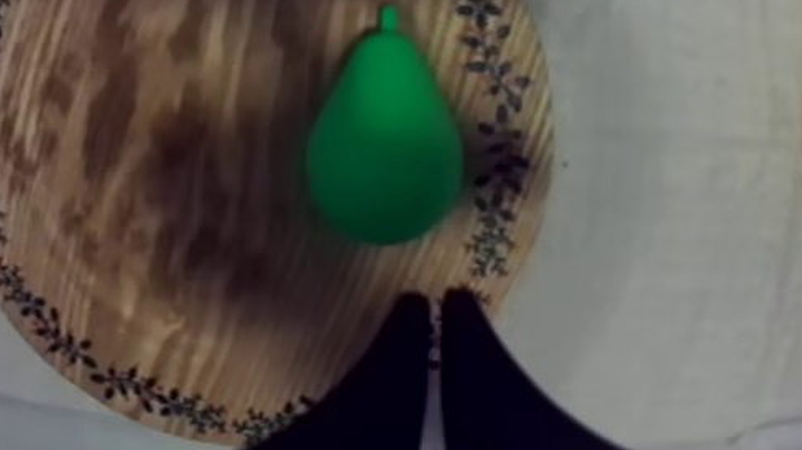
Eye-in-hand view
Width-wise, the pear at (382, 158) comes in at 56 millimeters.
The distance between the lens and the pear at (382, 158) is 226 millimeters.
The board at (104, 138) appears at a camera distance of 264 millimeters.
